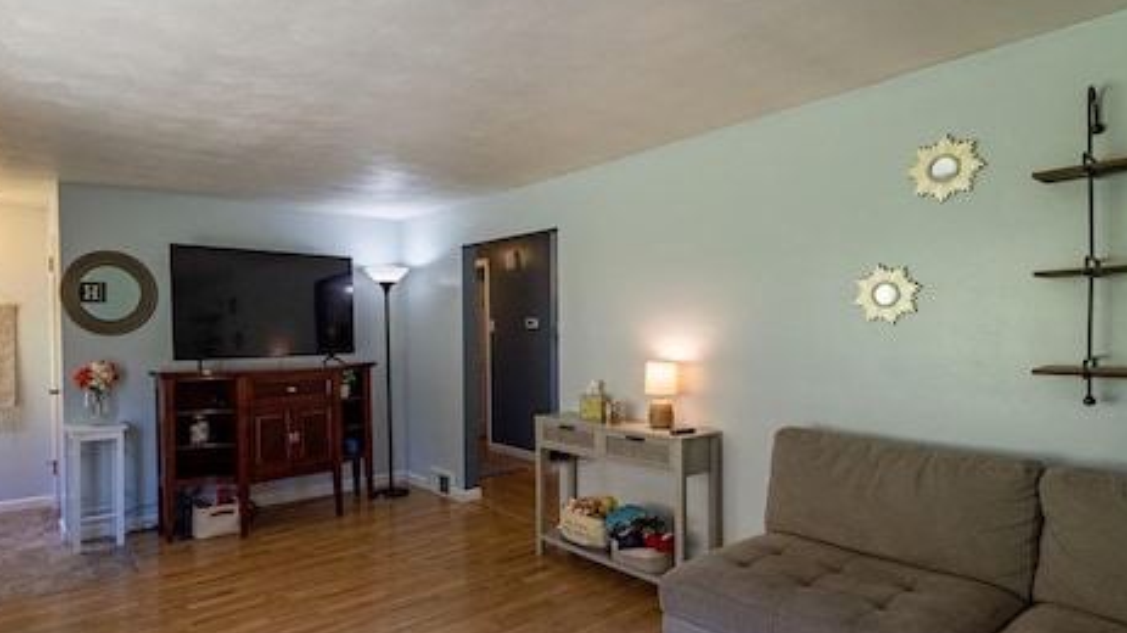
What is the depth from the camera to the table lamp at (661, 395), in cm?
344.5
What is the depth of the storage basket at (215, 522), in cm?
441.4
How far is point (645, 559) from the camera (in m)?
3.335
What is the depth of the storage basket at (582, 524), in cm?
363.7
